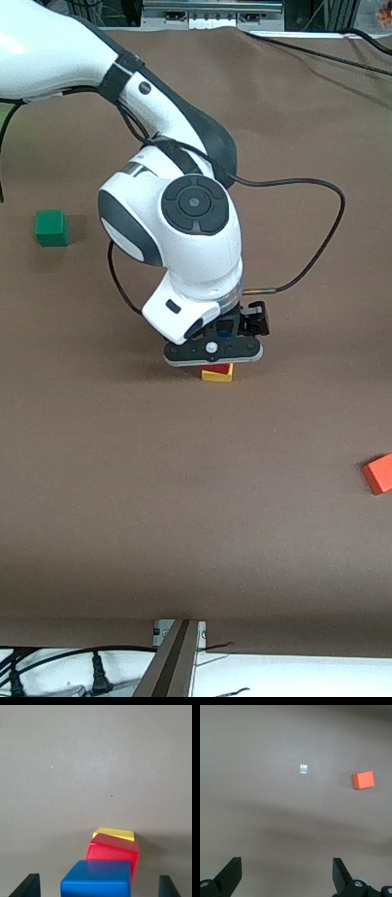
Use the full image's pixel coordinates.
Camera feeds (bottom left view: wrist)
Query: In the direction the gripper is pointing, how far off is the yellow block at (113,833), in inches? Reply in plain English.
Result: The approach depth from the fingertips to the yellow block at (113,833) is about 3.6 in.
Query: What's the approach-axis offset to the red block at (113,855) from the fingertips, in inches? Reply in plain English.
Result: The forward distance from the fingertips along the gripper's axis to the red block at (113,855) is 1.1 in.
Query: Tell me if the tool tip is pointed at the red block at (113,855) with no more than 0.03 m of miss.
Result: yep
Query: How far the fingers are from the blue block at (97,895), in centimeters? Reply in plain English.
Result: Distance from the claw tips to the blue block at (97,895) is estimated at 2.5 cm.
